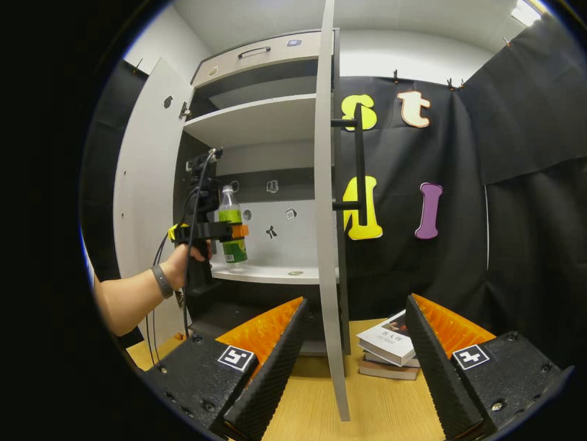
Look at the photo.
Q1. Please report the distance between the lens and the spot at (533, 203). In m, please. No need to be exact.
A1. 0.45

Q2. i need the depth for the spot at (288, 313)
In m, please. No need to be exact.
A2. 0.13

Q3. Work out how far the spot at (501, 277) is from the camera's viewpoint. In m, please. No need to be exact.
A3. 0.66

